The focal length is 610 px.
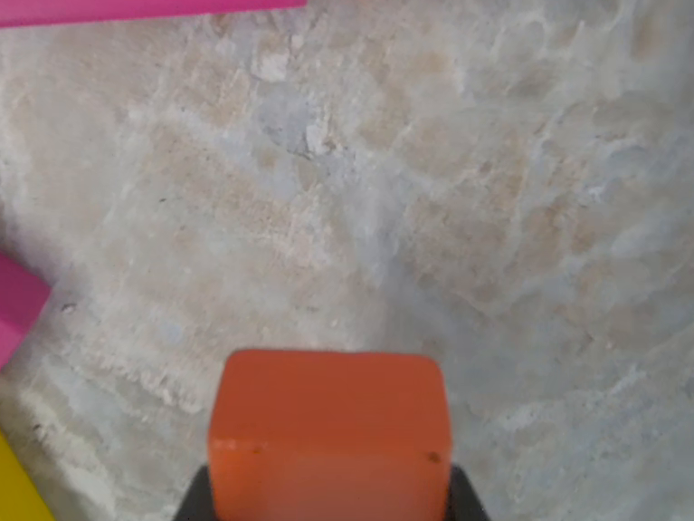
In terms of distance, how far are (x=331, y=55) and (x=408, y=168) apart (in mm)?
29

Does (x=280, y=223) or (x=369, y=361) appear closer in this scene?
(x=369, y=361)

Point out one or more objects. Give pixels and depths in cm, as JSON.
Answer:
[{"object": "unplaced orange wooden block", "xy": [329, 410], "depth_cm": 8.0}]

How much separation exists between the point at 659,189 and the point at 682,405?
0.07 metres

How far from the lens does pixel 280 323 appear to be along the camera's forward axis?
0.484 ft

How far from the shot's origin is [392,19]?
0.11 m

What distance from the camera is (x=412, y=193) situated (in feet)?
0.44

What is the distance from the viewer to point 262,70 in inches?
4.61

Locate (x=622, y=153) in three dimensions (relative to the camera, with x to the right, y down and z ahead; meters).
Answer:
(0.062, -0.023, 0.134)

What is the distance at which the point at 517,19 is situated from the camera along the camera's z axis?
117 mm

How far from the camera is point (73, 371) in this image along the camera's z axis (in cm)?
14.9

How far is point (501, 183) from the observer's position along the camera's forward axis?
13.5 centimetres

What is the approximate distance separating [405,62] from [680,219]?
3.06 inches

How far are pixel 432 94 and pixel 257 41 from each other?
3.7 centimetres

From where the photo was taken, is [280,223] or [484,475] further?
[484,475]

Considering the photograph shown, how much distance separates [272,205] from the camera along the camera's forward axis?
132mm

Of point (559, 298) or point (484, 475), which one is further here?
point (484, 475)

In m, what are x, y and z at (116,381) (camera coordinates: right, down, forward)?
(-0.055, 0.025, 0.151)
